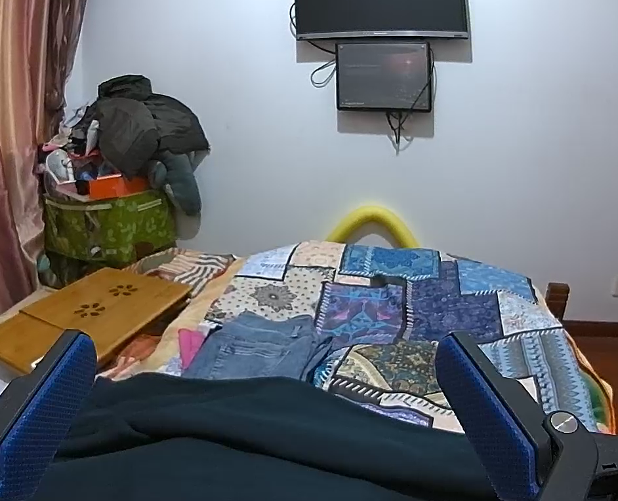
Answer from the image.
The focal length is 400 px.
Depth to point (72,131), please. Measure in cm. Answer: 178.9 centimetres.
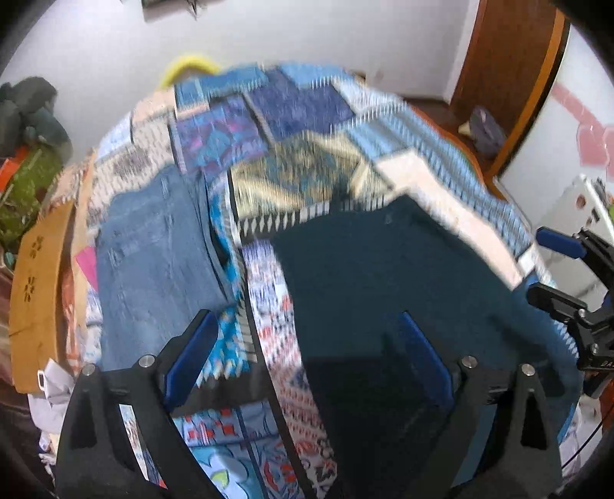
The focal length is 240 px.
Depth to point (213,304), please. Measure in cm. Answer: 19.2 centimetres.
